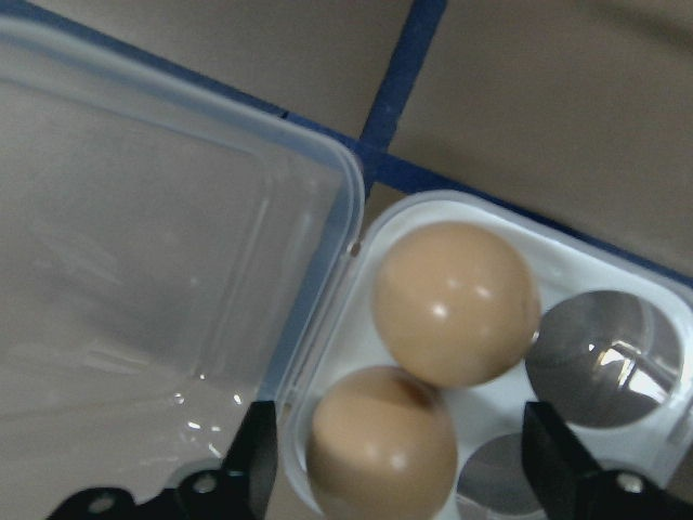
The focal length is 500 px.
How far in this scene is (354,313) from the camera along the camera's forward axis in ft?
0.487

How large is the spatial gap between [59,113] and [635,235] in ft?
0.662

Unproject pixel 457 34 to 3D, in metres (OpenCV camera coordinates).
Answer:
(0.035, -0.074, 0.164)

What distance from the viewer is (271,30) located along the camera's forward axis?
0.171m

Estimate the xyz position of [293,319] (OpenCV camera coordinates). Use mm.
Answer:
(-21, 21, 182)

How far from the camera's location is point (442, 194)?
0.158 metres

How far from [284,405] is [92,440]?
78 millimetres

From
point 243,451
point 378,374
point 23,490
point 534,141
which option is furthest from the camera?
point 23,490

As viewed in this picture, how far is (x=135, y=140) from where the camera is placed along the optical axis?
0.175 metres

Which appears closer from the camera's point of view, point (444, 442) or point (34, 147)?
point (444, 442)

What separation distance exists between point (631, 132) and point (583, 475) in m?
0.114

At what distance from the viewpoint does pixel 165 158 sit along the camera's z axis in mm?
176

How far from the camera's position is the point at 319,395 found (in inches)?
6.03

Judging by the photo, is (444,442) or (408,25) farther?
(408,25)

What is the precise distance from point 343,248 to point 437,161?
0.044 metres

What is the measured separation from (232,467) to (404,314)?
0.052 meters

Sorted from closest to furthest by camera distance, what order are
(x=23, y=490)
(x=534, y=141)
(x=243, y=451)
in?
(x=243, y=451)
(x=534, y=141)
(x=23, y=490)

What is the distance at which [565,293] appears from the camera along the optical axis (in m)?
0.140

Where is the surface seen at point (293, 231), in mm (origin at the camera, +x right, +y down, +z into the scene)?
(-20, -10, 178)

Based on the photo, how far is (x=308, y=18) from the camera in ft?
0.555

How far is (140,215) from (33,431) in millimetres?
97

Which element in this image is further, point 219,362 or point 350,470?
point 219,362

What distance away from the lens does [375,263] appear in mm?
144
